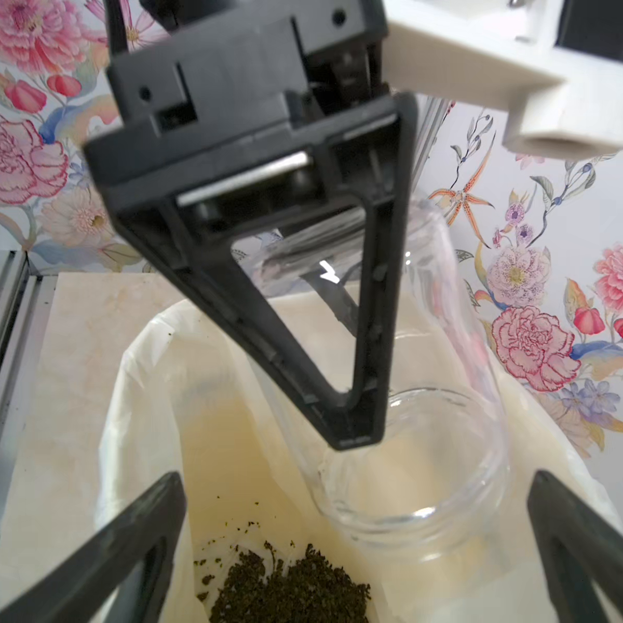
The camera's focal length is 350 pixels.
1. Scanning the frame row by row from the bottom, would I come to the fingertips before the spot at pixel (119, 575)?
no
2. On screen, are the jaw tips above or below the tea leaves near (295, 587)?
above
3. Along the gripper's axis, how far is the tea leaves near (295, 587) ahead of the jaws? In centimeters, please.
13.4 cm
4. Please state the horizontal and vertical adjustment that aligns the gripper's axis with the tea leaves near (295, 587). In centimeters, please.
left: 6.3 cm and down: 32.0 cm
